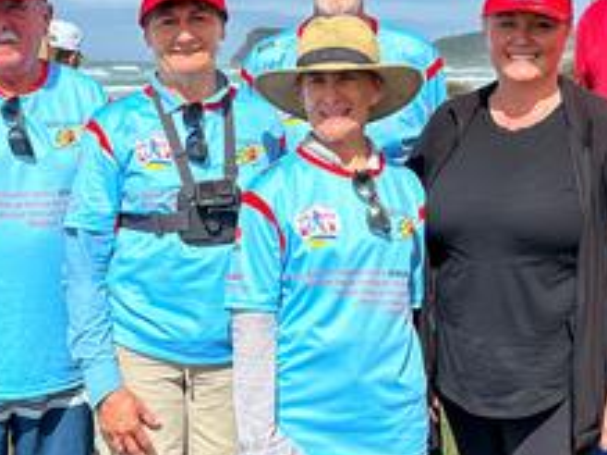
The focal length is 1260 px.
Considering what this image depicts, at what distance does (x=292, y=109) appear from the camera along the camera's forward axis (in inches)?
121

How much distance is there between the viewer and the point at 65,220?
10.3ft

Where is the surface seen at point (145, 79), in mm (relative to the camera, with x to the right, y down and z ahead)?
(-396, -369, 3181)

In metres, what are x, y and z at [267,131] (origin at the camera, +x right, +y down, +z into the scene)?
(-0.09, -0.24, 3.19)

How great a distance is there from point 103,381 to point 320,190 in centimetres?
72

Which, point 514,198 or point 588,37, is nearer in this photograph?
point 514,198

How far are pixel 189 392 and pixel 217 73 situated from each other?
0.80 m

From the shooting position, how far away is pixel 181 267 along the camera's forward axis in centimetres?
304

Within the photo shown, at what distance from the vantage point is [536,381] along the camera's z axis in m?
3.02

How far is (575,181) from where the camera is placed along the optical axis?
295 cm

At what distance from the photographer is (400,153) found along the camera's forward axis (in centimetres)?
339

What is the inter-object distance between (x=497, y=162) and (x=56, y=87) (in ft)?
3.77

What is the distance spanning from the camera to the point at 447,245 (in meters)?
3.05

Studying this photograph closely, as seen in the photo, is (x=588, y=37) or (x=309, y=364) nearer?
(x=309, y=364)

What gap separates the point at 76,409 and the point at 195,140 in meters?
0.82

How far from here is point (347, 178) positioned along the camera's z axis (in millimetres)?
2888

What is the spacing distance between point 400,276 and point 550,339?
408 millimetres

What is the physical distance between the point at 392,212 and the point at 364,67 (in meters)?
0.34

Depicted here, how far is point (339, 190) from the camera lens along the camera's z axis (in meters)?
2.87

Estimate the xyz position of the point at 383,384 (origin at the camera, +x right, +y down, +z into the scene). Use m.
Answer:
(0.19, 0.36, 2.90)
